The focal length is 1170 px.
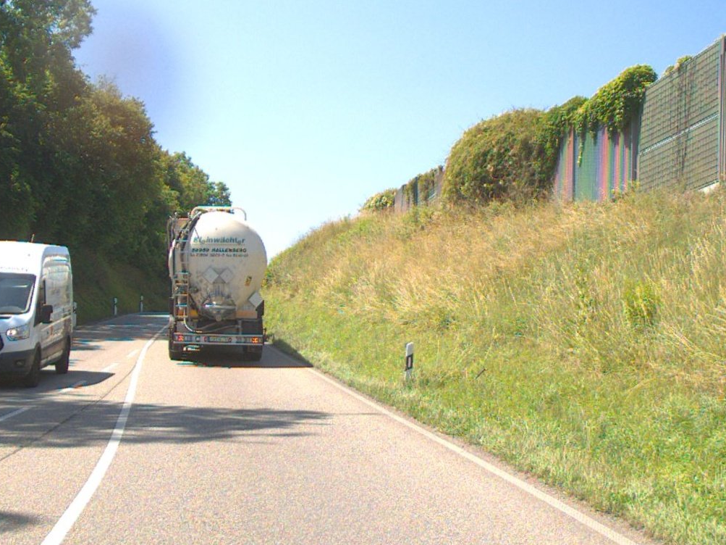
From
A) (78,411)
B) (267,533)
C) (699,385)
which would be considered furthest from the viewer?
(78,411)

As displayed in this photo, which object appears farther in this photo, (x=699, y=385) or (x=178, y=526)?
(x=699, y=385)

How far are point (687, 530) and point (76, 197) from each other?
188 feet

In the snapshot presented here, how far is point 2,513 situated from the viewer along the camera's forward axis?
8.95 m

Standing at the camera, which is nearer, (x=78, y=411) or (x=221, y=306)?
(x=78, y=411)

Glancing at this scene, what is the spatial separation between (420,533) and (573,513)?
1462mm

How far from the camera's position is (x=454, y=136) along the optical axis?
1863 inches

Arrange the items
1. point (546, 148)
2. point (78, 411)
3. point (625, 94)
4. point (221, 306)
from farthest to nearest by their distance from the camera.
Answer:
point (546, 148) → point (625, 94) → point (221, 306) → point (78, 411)

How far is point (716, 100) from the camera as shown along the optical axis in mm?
27606

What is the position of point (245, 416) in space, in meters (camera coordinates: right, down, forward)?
(-1.70, 1.98, 16.83)

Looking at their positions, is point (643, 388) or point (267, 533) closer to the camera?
point (267, 533)

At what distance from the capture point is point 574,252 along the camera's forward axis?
923 inches

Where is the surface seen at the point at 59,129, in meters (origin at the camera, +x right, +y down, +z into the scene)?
(-14.24, -6.39, 54.75)

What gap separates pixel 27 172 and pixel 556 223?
3226 centimetres

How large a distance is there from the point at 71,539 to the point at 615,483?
4447 mm

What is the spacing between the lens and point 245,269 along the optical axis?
1150 inches

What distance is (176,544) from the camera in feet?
25.9

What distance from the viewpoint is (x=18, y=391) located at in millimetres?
21320

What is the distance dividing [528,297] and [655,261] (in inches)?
149

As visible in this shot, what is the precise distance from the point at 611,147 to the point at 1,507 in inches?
1070

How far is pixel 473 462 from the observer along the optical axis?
38.9 ft

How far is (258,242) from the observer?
29422 mm

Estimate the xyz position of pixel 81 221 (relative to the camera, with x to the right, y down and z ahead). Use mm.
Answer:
(-15483, -2659, 64040)
